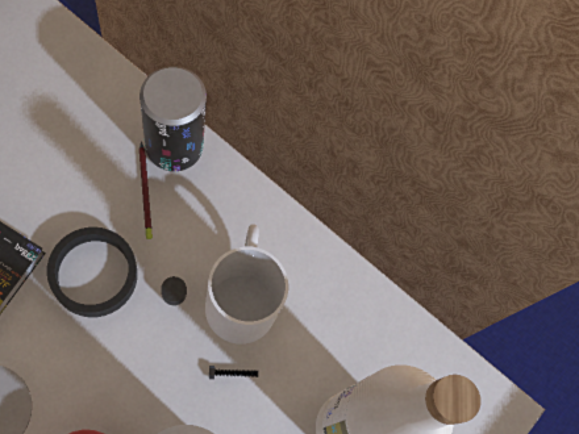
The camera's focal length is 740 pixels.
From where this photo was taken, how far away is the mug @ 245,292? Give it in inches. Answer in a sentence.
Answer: The distance from the camera to the mug @ 245,292 is 30.8 inches.
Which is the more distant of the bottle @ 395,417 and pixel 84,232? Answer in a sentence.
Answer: Comparing how far the bottle @ 395,417 and pixel 84,232 are from the camera, the farther is pixel 84,232.
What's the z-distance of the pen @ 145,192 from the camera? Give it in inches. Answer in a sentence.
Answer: From the viewpoint of this photo, the pen @ 145,192 is 31.6 inches away.
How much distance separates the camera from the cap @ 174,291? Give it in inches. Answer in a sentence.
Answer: The image puts the cap @ 174,291 at a depth of 29.8 inches.
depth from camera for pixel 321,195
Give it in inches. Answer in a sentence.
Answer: From where the picture was taken, pixel 321,195 is about 59.7 inches away.
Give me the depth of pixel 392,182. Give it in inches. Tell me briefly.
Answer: The z-distance from the camera to pixel 392,182 is 50.4 inches.
